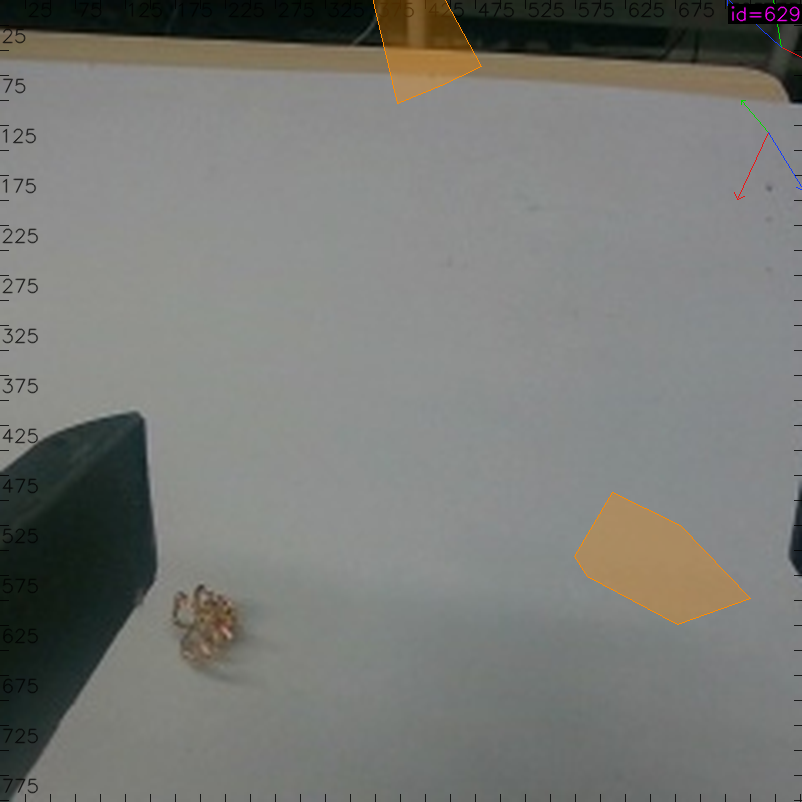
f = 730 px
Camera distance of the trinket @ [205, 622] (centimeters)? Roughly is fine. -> ~17 cm
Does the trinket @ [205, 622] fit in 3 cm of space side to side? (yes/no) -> yes
